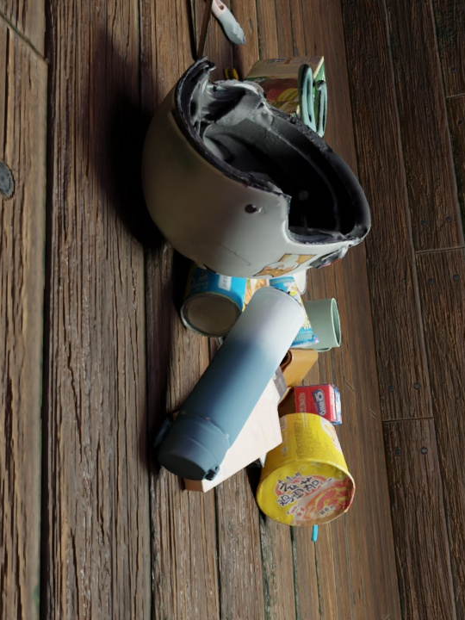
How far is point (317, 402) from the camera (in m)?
1.232
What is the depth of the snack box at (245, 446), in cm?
86.9
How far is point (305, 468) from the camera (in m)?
1.071
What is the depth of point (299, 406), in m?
1.270
